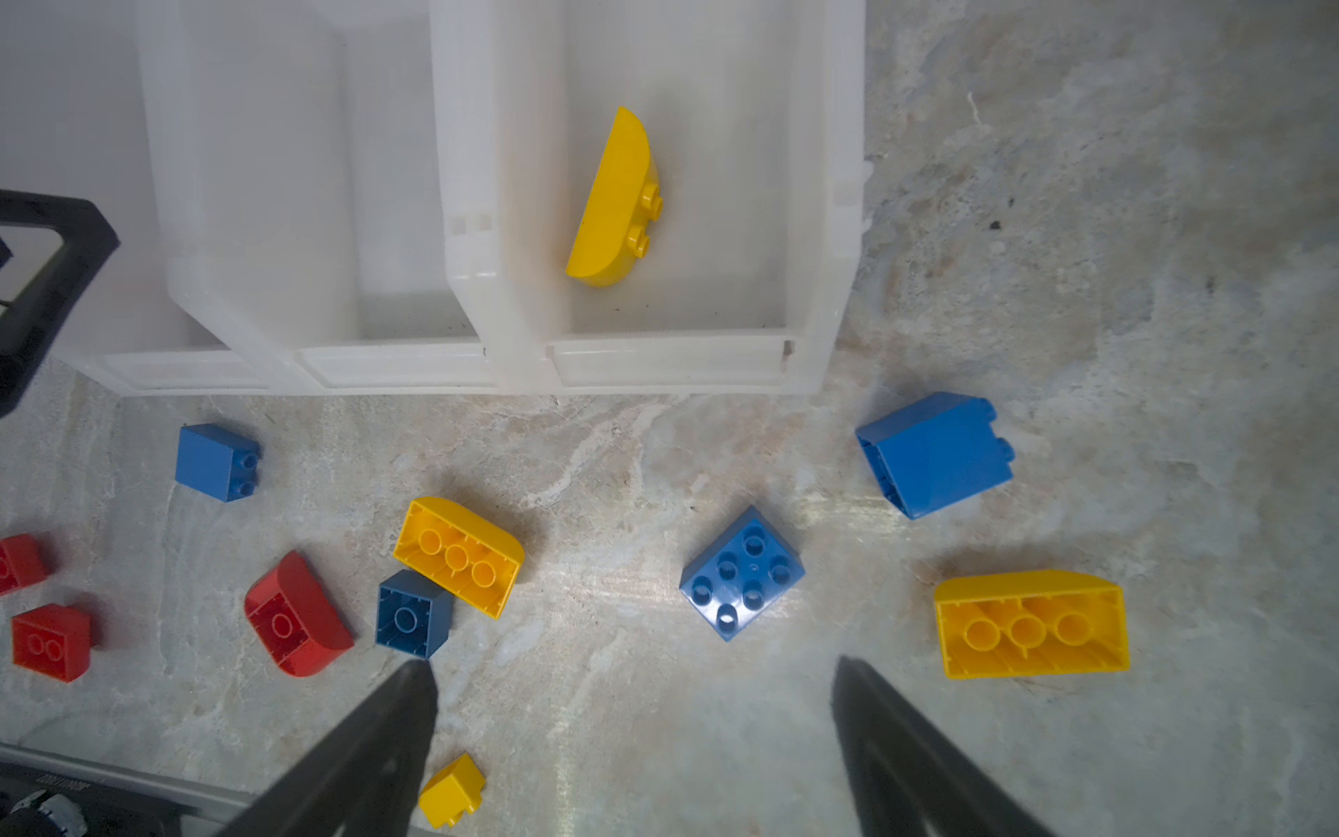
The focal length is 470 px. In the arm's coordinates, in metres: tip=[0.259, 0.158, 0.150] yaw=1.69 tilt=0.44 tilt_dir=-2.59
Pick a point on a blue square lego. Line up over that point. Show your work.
Blue square lego: at (743, 572)
Where the gripper would land: (703, 509)
Gap right in the image ~ 0.020 m
Gap up in the image ~ -0.021 m
Image right, in the arm's axes = (cos(yaw), sin(yaw)) = (cos(1.69), sin(1.69)) = (-0.119, 0.993)
Image up, in the arm's axes = (-sin(yaw), cos(yaw)) = (-0.993, -0.119)
Move = gap right * image right + gap up * image up = 0.020 * (-0.119, 0.993) + (-0.021) * (-0.993, -0.119) = (0.018, 0.022) m
New position = tip + move = (0.259, 0.158) + (0.018, 0.022) = (0.277, 0.180) m
Distance to move = sqrt(0.018**2 + 0.022**2) = 0.028 m
Lined up before moving (within 0.02 m)? 0.028 >= 0.02, so no
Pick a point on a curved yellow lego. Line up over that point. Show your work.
Curved yellow lego: at (616, 204)
Where the gripper would land: (703, 509)
Gap right in the image ~ -0.033 m
Gap up in the image ~ 0.124 m
Image right, in the arm's axes = (cos(yaw), sin(yaw)) = (cos(1.69), sin(1.69)) = (-0.119, 0.993)
Image up, in the arm's axes = (-sin(yaw), cos(yaw)) = (-0.993, -0.119)
Move = gap right * image right + gap up * image up = -0.033 * (-0.119, 0.993) + 0.124 * (-0.993, -0.119) = (-0.119, -0.048) m
New position = tip + move = (0.259, 0.158) + (-0.119, -0.048) = (0.140, 0.110) m
Distance to move = sqrt((-0.119)**2 + (-0.048)**2) = 0.128 m
Lined up before moving (within 0.02 m)? 0.128 >= 0.02, so no
